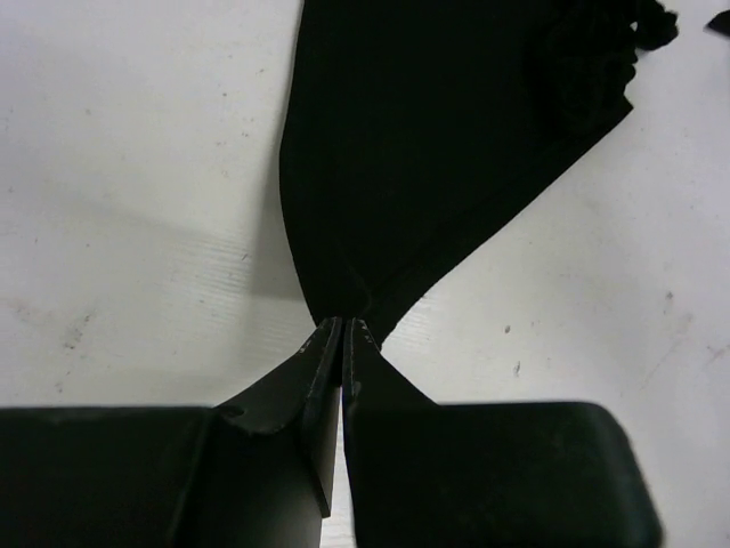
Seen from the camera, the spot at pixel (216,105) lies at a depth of 9.4 inches.
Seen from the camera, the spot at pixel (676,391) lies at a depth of 14.8 inches.
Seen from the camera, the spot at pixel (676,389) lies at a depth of 14.8 inches.
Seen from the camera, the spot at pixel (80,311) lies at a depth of 7.7 inches.
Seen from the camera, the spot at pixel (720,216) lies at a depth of 18.1 inches.
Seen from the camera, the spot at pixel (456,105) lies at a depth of 12.2 inches.
